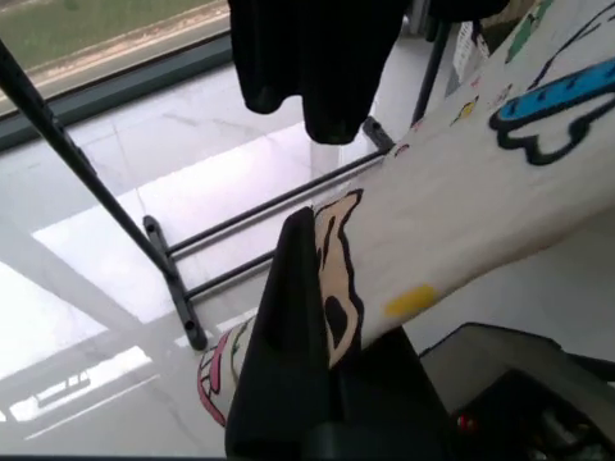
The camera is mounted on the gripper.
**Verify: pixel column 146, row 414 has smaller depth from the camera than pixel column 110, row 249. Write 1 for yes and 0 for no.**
1

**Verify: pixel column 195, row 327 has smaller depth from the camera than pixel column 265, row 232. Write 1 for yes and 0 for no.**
1

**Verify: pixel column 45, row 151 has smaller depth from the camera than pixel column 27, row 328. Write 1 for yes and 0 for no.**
0

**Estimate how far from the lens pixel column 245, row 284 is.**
109.6 centimetres

